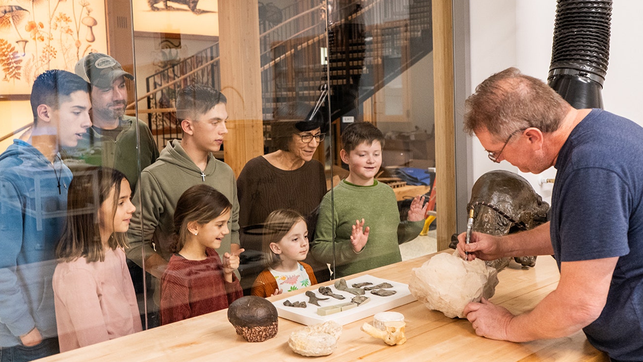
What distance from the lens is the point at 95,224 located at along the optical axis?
7.09 feet

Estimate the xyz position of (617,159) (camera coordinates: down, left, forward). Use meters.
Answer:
(-0.06, -0.80, 1.59)

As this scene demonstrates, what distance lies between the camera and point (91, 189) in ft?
7.00

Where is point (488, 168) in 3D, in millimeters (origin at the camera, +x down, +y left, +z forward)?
(-77, -1014, 3540)

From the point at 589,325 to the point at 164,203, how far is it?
1.59 metres

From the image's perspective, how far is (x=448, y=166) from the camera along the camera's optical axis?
3.45m

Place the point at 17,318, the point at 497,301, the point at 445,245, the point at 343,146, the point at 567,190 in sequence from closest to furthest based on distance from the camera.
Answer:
the point at 567,190 → the point at 17,318 → the point at 497,301 → the point at 343,146 → the point at 445,245

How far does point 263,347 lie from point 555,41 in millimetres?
2113

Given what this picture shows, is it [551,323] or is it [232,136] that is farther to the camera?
[232,136]

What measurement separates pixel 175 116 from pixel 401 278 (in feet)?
4.15

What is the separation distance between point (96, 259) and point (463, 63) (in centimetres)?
230

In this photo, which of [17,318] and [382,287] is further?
[382,287]

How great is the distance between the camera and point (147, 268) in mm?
2297

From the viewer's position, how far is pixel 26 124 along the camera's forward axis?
196cm

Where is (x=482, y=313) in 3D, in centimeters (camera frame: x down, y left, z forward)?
(46, -55, 201)

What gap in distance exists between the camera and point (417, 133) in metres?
3.22

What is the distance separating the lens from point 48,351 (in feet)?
6.80

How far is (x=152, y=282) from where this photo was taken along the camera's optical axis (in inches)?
91.3

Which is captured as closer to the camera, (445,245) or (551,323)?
(551,323)

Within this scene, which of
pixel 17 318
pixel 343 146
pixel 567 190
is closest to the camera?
pixel 567 190

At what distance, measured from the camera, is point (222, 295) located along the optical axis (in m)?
2.52

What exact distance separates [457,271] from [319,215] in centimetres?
95

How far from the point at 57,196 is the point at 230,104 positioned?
2.55ft
